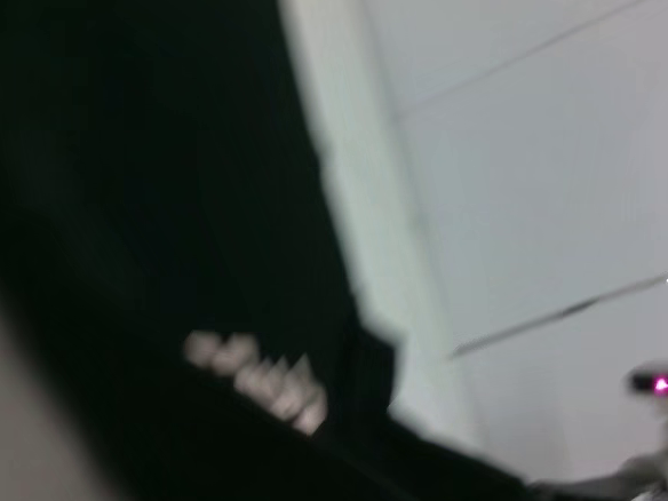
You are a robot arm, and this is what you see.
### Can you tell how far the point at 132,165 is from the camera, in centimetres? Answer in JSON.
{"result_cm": 35.5}

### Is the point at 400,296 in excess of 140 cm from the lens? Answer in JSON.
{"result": false}

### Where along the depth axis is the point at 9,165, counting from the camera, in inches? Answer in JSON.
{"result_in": 10.7}

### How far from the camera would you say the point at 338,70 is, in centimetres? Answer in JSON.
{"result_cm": 87.0}

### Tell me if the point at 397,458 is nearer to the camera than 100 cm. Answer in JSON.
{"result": true}

